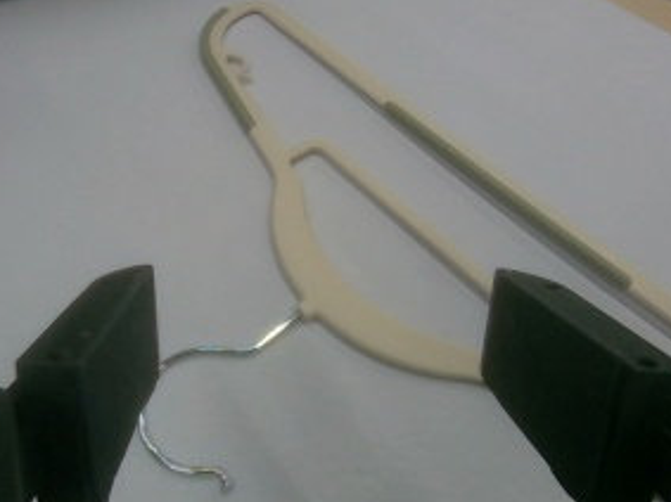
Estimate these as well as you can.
Give me the range from the camera to the surface at (98, 34).
(A) 30.2cm
(B) 56.7cm
-> A
Give me the range from the camera to the surface at (119, 254).
(A) 21.3cm
(B) 13.7cm
-> A
Give me the range from the camera to the surface at (304, 434).
(A) 47.6cm
(B) 29.3cm
(C) 18.0cm
-> C
Give me the range from the camera to the surface at (510, 81).
(A) 32.5cm
(B) 69.8cm
-> A
